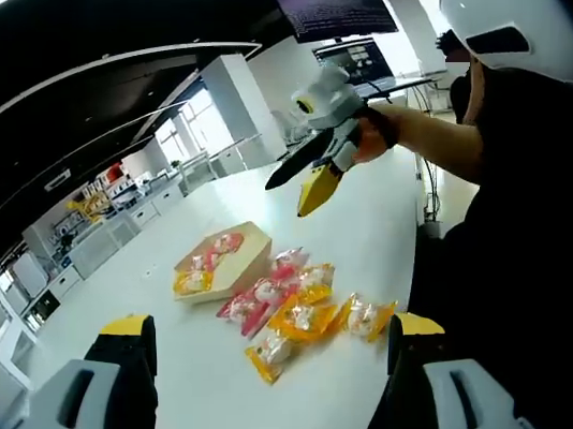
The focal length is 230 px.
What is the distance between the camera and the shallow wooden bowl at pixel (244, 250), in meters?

Approx. 0.427 m

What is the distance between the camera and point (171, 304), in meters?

Approx. 0.364 m

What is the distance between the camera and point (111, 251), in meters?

Approx. 0.893 m

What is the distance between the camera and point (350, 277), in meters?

Approx. 0.273 m

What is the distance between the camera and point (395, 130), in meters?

Approx. 0.282 m

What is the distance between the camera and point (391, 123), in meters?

Approx. 0.275 m

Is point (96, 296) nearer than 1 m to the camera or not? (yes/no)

Yes

